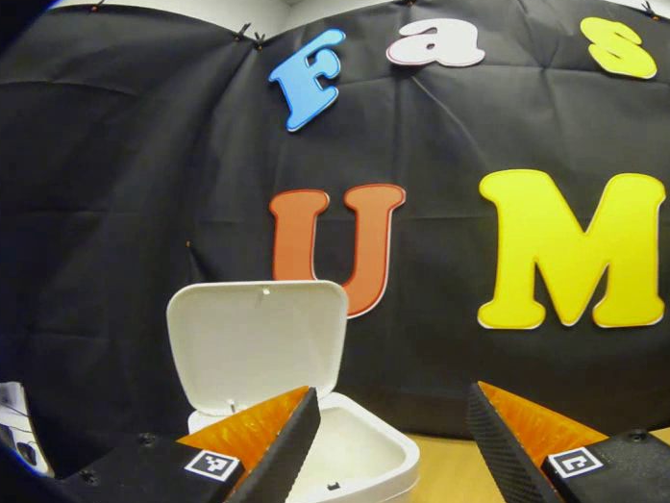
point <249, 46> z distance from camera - 82.7 cm
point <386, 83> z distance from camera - 57.8 cm
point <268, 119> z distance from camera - 73.5 cm
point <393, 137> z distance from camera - 55.6 cm
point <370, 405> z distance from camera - 53.9 cm
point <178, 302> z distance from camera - 26.7 cm
